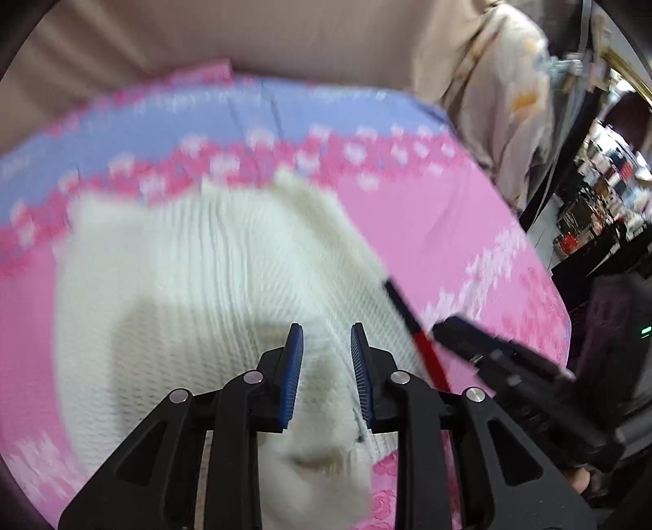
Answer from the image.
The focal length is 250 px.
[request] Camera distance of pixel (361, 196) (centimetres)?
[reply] Estimated at 31.8 centimetres.
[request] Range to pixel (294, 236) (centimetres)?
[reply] Around 23.2 centimetres.
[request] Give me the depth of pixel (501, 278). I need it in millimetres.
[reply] 337 millimetres.
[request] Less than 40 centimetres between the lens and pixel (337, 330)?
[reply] Yes.
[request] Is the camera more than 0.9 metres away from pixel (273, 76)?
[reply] No.
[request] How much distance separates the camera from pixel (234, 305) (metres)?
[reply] Around 0.181 metres.
